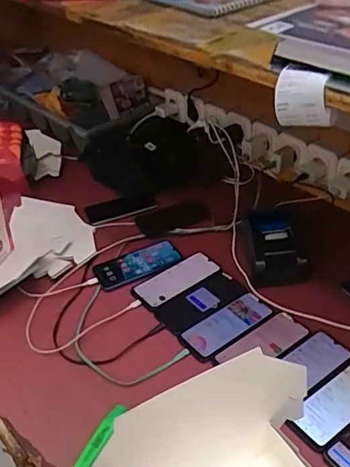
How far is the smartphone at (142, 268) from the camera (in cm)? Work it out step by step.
Edges: (97, 280), (178, 250)
Physical size across the view ≈ 17.2 cm
Apparent size = √((178 − 97)² + (280 − 250)²) = 86 px
Focal length ≈ 480 px
Depth = focal length × physical size / apparent size = 480 × 17.2 / 86 = 96.0 cm
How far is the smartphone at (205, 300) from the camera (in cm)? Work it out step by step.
Edges: (163, 325), (235, 279)
Physical size across the view ≈ 15.6 cm
Apparent size = √((235 − 163)² + (325 − 279)²) = 85 px
Depth = focal length × physical size / apparent size = 480 × 15.6 / 85 = 88.1 cm
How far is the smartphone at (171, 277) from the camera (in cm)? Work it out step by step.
Edges: (140, 300), (212, 261)
Physical size across the view ≈ 15.8 cm
Apparent size = √((212 − 140)² + (300 − 261)²) = 82 px
Depth = focal length × physical size / apparent size = 480 × 15.8 / 82 = 92.5 cm
